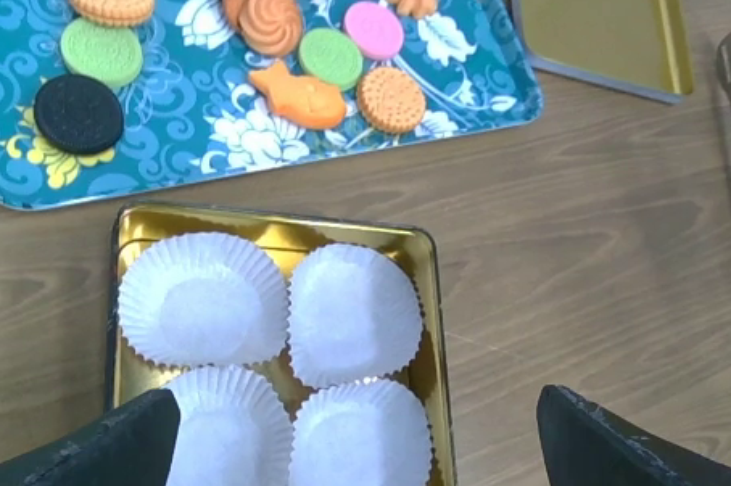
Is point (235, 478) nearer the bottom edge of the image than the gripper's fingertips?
Yes
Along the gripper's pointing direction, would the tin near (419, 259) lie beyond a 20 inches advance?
No
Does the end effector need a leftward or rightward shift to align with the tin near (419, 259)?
Right!
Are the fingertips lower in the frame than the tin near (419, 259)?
Yes
